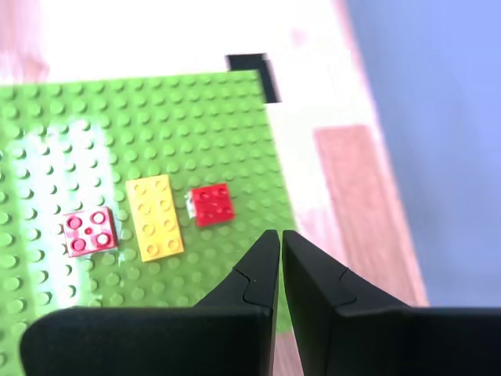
If the photo is cropped starting at the upper edge, would the yellow brick at (150, 196) be removed before the green baseplate?
no

Pulling the yellow brick at (150, 196) to centre it in the picture: is the leading edge its left or right side?
right

